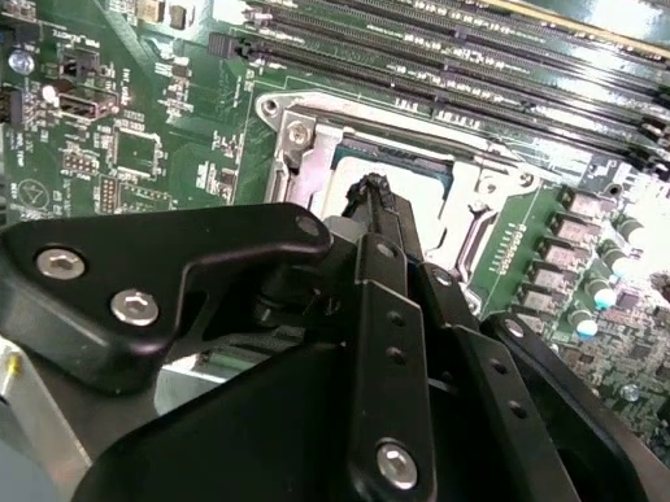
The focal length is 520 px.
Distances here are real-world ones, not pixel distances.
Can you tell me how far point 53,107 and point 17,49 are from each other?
0.84 inches

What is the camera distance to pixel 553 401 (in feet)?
0.344

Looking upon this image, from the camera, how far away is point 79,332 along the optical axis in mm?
68

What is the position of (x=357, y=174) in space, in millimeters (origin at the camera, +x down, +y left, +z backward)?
(-27, -8, -183)

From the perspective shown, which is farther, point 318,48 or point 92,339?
point 318,48

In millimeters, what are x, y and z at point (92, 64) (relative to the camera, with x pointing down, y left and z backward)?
(-65, 85, -179)

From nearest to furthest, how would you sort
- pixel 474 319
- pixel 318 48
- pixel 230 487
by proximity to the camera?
1. pixel 230 487
2. pixel 474 319
3. pixel 318 48

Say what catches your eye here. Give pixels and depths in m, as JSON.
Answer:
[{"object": "cpu", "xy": [342, 183], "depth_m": 0.184}]

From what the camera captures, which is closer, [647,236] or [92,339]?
[92,339]

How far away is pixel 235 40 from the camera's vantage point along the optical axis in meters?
0.158

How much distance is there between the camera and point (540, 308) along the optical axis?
201mm

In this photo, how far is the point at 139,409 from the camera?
0.073m

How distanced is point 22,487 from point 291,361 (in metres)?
0.139

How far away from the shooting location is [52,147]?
0.641 feet

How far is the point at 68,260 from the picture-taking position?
2.98 inches

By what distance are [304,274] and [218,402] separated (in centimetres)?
4.3

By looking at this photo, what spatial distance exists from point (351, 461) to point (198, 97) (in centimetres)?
15.2

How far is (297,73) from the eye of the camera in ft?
0.572
